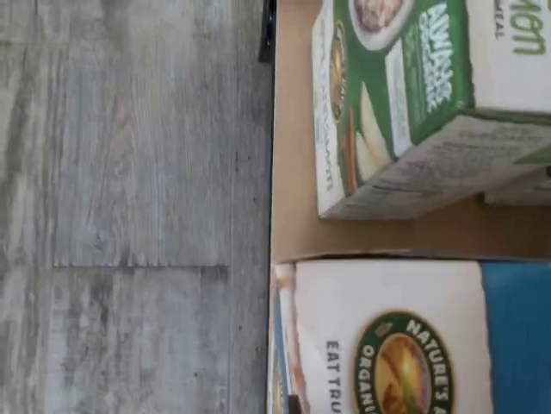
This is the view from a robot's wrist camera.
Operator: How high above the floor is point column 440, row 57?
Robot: 10.9 inches
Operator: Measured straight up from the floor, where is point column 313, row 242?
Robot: 3.1 inches
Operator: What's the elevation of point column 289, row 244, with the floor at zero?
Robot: 3.1 inches
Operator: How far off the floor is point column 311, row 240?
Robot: 3.1 inches
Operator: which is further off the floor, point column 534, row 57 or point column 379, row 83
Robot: point column 534, row 57
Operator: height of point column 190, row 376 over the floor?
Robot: 0.0 inches
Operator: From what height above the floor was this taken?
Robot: 16.1 inches
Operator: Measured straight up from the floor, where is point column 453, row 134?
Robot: 10.4 inches
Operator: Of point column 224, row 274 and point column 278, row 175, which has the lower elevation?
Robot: point column 224, row 274
